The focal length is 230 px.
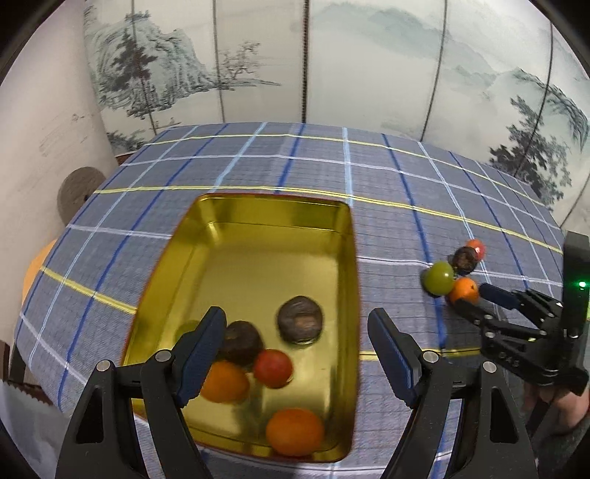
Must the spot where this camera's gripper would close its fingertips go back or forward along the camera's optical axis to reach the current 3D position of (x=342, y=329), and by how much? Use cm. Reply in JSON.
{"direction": "forward", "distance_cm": 6.4}

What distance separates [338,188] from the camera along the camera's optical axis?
1.092ft

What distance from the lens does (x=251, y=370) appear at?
0.17 meters

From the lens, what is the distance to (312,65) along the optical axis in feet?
2.03

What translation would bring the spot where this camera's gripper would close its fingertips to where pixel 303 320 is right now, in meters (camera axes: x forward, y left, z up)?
(0.044, -0.006, -0.022)

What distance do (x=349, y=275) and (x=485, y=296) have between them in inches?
6.83

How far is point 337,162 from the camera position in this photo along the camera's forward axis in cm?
38.5

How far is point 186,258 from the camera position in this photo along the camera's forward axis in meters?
0.23

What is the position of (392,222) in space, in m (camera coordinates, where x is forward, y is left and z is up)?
(0.289, -0.133, 0.037)

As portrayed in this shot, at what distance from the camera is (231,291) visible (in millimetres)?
220

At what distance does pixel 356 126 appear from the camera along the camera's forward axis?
78.8cm

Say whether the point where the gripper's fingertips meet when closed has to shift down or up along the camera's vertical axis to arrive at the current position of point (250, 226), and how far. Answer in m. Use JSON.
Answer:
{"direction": "up", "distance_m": 0.063}

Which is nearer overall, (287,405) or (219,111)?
(287,405)

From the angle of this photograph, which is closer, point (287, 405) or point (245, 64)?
point (287, 405)

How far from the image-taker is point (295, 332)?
173 mm

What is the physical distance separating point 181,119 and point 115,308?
122.2 cm

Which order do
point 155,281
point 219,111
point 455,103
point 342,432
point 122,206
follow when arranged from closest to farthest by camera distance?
point 342,432
point 155,281
point 122,206
point 455,103
point 219,111

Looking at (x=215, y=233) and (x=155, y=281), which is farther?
(x=215, y=233)

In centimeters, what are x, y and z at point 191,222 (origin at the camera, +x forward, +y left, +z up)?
(23.4, 11.7, 3.0)

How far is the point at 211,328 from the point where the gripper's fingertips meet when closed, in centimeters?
5.3

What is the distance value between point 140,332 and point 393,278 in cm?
25.5

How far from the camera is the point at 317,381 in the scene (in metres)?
0.17

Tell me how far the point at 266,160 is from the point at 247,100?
2.346ft

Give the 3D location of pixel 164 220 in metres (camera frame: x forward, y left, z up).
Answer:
(0.288, 0.191, 0.042)

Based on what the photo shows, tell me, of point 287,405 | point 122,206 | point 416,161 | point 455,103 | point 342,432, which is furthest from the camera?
point 455,103

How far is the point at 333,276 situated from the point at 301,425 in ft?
0.49

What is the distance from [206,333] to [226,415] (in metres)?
0.12
